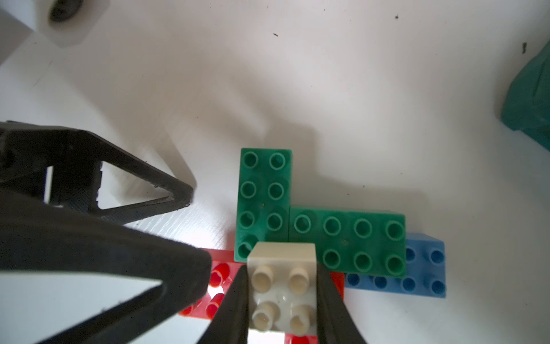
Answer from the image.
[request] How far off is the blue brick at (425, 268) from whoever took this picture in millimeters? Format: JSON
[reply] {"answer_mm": 117}
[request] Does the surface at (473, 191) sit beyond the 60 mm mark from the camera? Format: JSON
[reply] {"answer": true}
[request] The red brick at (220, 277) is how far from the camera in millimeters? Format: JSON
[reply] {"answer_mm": 128}
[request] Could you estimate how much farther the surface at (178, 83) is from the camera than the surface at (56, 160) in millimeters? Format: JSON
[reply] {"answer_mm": 52}
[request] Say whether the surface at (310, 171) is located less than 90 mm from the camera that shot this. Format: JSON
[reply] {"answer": false}
